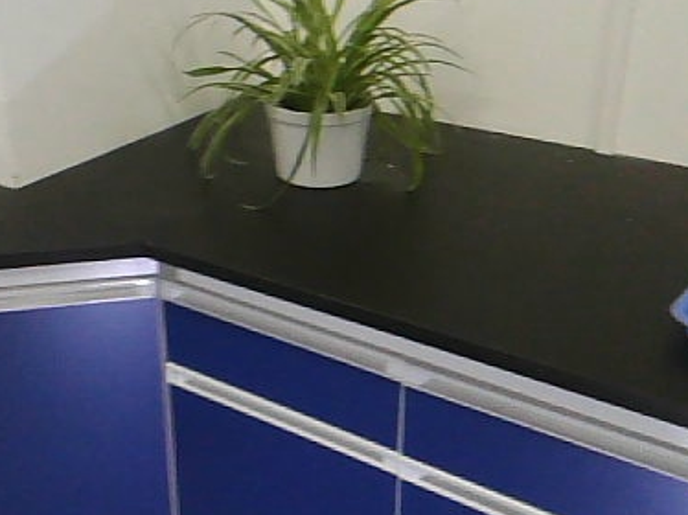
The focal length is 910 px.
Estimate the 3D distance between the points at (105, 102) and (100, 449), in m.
0.63
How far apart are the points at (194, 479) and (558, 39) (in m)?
0.94
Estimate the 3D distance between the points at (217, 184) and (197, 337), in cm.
30.2
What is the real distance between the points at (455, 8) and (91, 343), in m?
0.86
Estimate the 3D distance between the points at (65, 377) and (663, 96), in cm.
105.5
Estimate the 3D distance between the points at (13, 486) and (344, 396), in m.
0.59
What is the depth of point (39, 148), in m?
1.51
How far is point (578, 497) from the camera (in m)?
1.01
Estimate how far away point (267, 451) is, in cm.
124.6
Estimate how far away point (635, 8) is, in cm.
146.2
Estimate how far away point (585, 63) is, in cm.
152.6
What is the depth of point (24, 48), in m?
1.44
